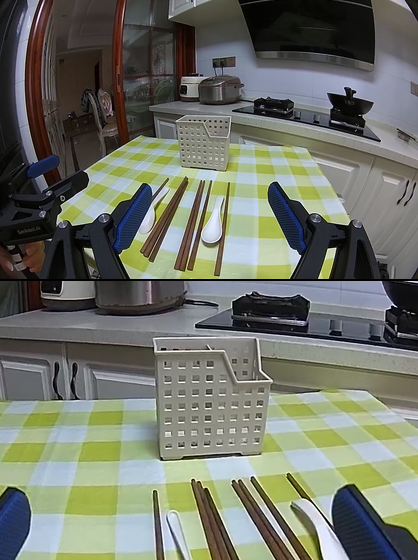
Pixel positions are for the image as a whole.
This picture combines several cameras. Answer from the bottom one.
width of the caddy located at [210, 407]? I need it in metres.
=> 0.146
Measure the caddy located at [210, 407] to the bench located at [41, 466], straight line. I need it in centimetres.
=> 23.7
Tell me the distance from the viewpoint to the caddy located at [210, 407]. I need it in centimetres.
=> 46.1
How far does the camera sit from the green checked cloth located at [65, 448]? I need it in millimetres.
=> 504
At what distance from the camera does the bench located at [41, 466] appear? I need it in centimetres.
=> 45.6
